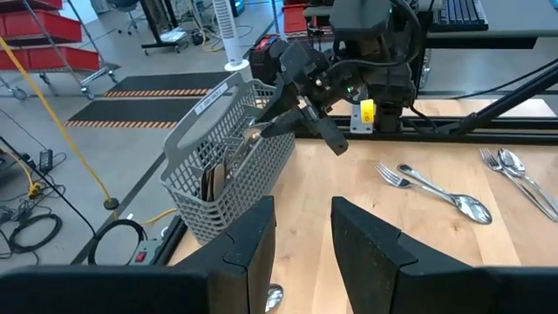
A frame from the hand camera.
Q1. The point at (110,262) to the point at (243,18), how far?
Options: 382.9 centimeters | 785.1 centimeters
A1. 382.9 centimeters

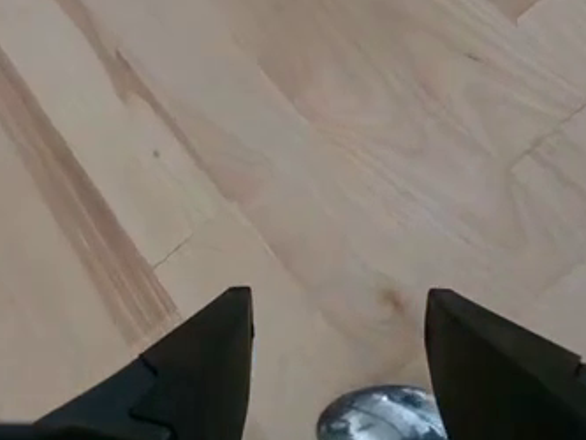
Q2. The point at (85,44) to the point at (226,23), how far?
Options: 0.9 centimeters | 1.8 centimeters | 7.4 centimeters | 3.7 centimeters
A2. 7.4 centimeters

